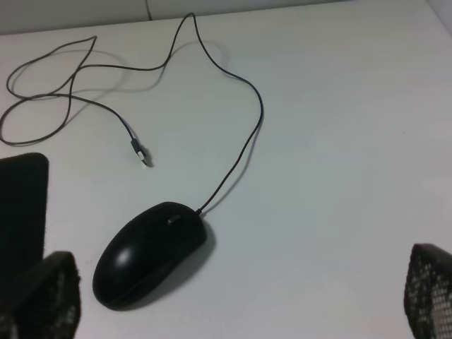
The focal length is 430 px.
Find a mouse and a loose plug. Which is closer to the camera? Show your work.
Mouse: pixel (150, 253), depth ~ 36.7 cm
Loose plug: pixel (143, 156), depth ~ 47.2 cm
Compare the depths: 36.7 < 47.2
Closer: mouse
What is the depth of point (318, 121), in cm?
50.9
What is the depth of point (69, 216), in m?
0.439
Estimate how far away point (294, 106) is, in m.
0.526
